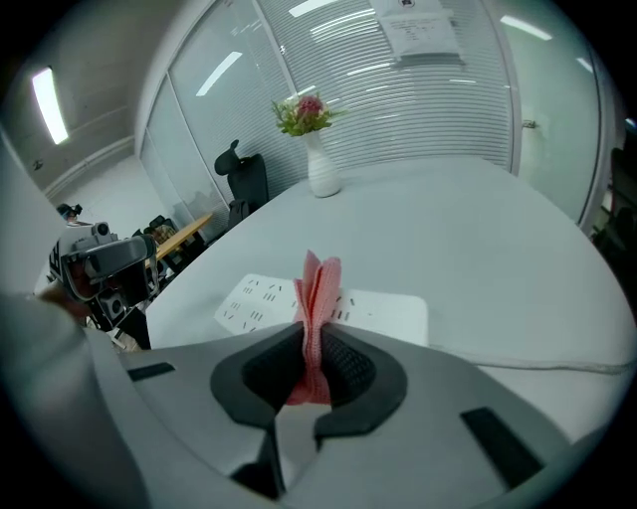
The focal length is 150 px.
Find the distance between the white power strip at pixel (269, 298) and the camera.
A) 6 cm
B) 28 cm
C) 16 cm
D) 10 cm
C) 16 cm

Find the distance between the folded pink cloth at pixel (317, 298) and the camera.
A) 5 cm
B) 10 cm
B) 10 cm

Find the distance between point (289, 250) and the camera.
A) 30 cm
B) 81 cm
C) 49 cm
A) 30 cm

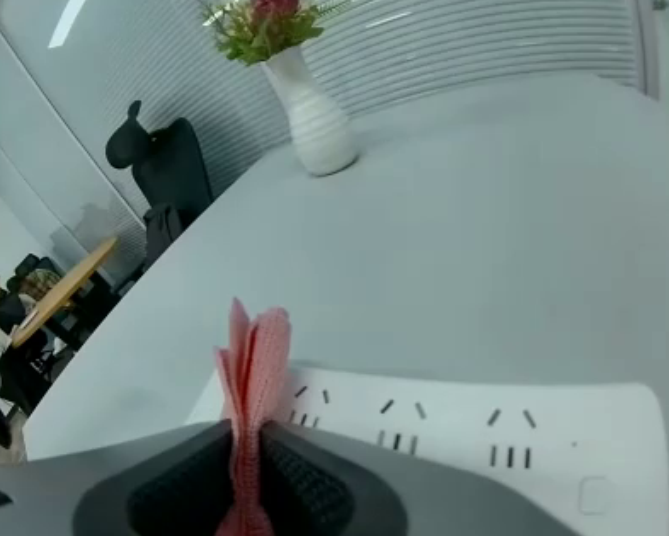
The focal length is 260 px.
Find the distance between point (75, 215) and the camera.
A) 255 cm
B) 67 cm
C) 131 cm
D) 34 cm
C) 131 cm

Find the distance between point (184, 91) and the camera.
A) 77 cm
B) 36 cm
A) 77 cm

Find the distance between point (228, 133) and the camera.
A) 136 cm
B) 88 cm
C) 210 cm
B) 88 cm

